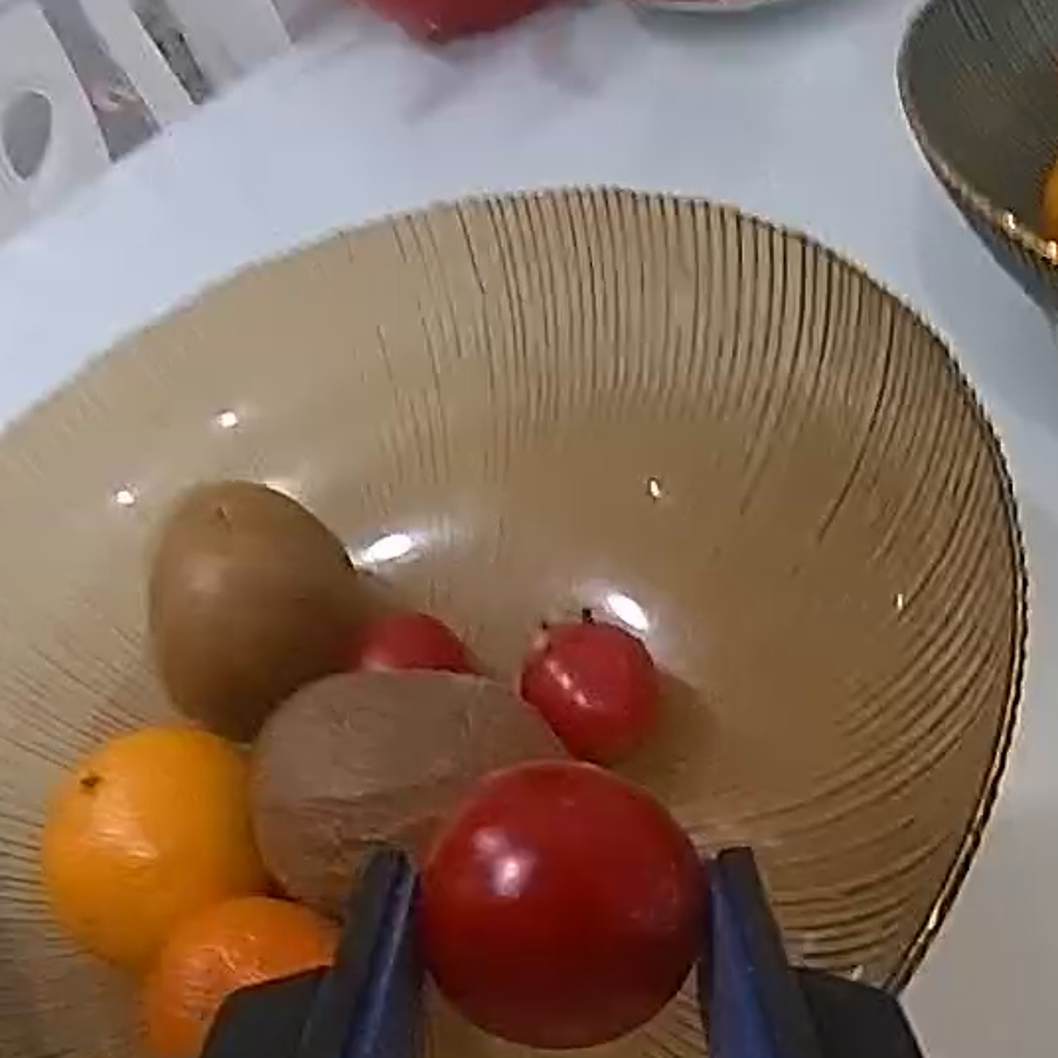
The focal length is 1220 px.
Q1. On a centred gripper, which side is a bumper pad against the kiwi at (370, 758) least needed, right or left?
A1. right

Q2. Should a centred tool travel towards or away from the right side of the frame to grab the kiwi?
A2. away from

Q3. If someone said the kiwi is nearer the camera than the red tomato at (555, 891), would they be wrong or right?
A3. wrong

Q4. In 'the kiwi is ___ the camera than the red tomato at (555, 891)', which phrase, farther from or closer to, would make the sentence right?
A4. farther from

Q5. With columns numbered from the right edge, is the column shift that would bring the dark green bowl at (983, 89) to the centre positive or negative?
A5. positive

